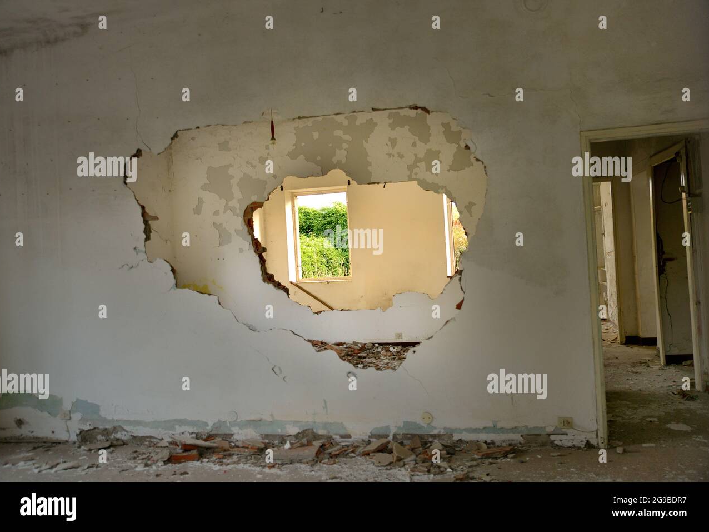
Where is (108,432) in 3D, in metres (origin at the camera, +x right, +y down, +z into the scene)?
(-1.96, 1.33, 4.04)

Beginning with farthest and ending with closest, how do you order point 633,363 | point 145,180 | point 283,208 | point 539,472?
point 283,208 > point 633,363 > point 145,180 > point 539,472

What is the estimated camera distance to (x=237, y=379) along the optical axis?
12.8 feet

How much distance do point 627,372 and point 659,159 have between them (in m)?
2.25

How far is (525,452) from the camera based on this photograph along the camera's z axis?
3.40 meters

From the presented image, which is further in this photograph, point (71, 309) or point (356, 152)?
point (356, 152)

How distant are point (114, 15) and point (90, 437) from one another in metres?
3.33

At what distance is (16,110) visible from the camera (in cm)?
416

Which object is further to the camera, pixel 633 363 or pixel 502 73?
pixel 633 363

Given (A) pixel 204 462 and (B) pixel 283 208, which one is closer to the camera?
(A) pixel 204 462

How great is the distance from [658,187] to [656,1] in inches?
106

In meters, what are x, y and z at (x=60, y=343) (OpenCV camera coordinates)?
(-2.38, 0.63, 4.11)

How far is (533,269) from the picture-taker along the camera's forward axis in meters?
3.50

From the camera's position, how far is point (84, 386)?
160 inches

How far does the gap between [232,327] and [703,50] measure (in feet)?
12.3

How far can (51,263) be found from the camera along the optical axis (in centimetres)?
411

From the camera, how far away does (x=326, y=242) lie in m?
8.77

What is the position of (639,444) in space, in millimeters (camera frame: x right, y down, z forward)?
(1950, 1219, 3477)

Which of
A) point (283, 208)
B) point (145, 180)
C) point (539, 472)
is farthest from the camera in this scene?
point (283, 208)

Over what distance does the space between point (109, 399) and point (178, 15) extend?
3.06 m

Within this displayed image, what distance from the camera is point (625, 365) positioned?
5761 mm

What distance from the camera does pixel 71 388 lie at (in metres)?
4.08

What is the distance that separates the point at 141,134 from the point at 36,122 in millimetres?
927
